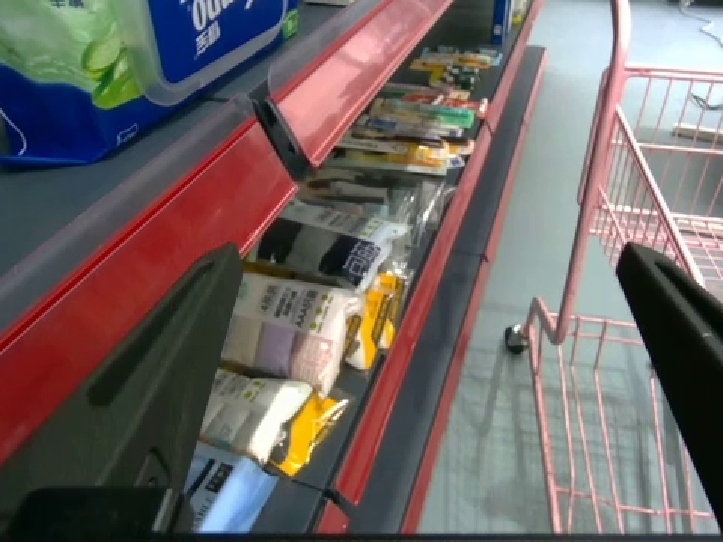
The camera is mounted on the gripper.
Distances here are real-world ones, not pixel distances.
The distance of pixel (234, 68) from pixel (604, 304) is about 1314 mm.
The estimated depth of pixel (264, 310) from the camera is 618 mm.
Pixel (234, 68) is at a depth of 255 mm.
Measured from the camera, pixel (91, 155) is 197 mm away.
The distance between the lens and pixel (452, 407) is 1123 mm.
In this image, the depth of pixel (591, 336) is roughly 1175 mm.
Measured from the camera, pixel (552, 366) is 1177 mm away.
